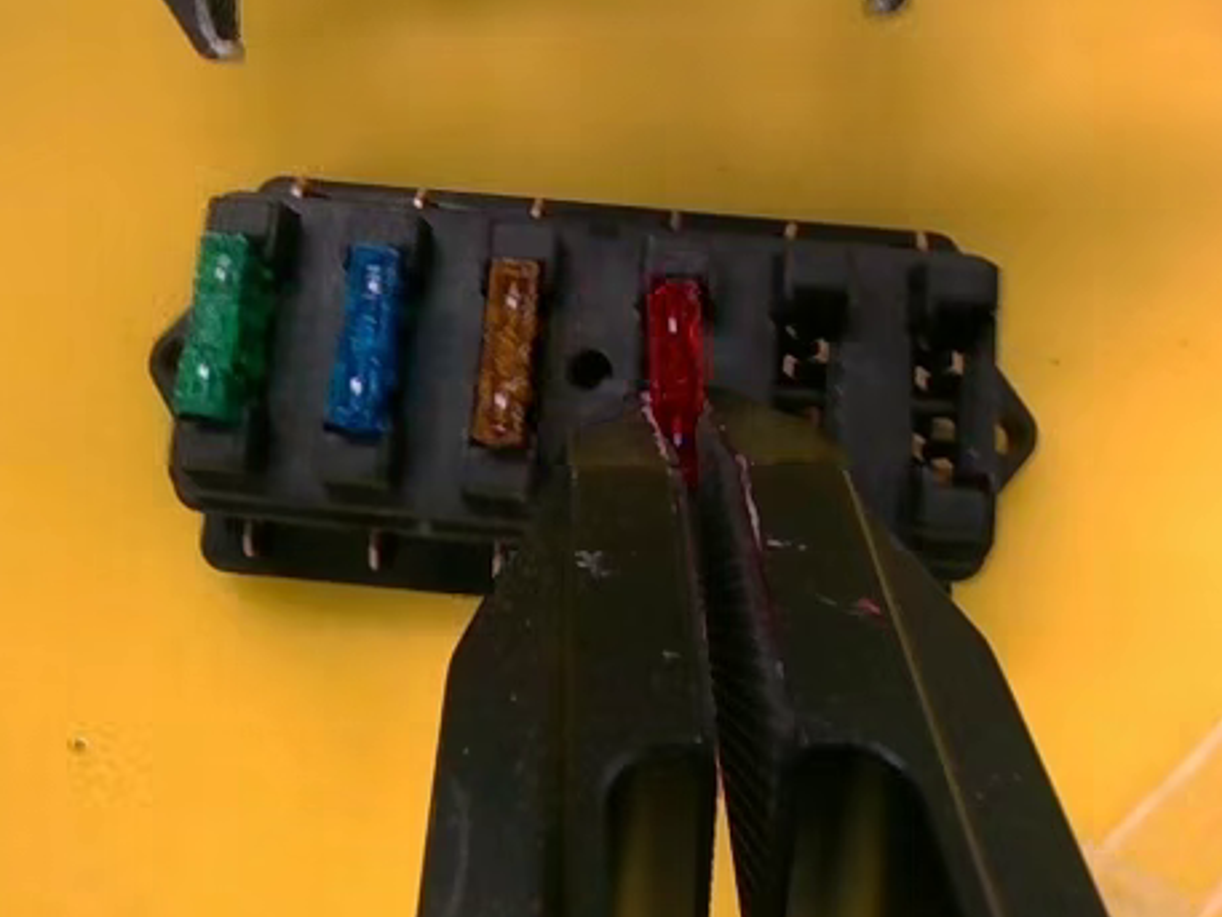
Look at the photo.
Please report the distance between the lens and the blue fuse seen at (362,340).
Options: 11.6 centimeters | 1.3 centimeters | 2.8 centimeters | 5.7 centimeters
11.6 centimeters
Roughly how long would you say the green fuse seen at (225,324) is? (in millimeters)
22 millimeters
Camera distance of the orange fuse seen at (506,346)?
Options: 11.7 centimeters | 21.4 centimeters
11.7 centimeters
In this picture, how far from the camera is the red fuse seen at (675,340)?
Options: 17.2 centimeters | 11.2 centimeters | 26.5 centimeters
11.2 centimeters
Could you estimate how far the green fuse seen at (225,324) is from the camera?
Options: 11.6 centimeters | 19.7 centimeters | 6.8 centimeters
11.6 centimeters
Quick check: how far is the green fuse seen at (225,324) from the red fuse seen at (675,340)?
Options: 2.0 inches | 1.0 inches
2.0 inches
